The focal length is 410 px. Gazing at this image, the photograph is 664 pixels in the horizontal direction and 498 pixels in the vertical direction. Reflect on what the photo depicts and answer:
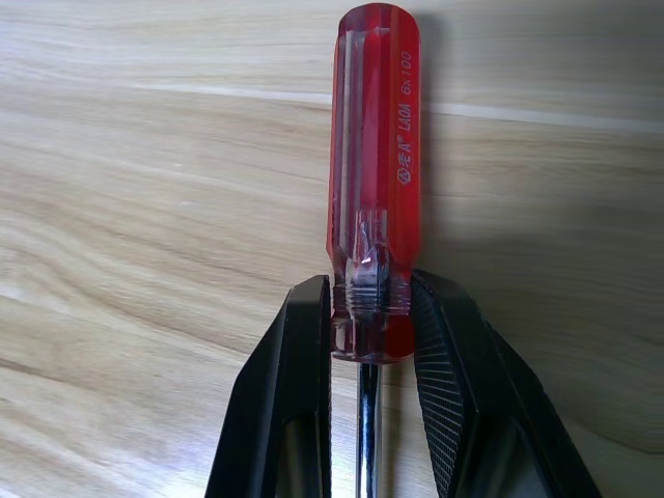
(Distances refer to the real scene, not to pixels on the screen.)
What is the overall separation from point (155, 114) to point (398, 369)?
0.412 feet

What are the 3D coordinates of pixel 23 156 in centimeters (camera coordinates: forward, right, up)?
(16.9, -12.8, 4.0)

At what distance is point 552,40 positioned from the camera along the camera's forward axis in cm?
11.4

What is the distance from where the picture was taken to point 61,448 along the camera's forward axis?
0.13 m

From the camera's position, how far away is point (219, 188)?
0.14 meters

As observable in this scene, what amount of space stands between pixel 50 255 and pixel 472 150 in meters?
0.15

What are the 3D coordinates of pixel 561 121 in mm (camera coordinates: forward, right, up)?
(109, 63, 35)

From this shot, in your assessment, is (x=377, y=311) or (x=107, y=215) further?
(x=107, y=215)

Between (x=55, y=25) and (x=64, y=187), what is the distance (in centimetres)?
7.9

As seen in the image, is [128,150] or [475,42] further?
[128,150]

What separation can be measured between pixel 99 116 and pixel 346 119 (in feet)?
0.37

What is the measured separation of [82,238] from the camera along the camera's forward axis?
15.0 centimetres

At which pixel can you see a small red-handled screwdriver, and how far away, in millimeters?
(374, 187), 99 millimeters

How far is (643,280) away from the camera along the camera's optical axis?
0.316ft

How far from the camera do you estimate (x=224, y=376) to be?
0.398 ft

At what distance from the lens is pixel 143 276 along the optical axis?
0.454 feet

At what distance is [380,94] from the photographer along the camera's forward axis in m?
0.10
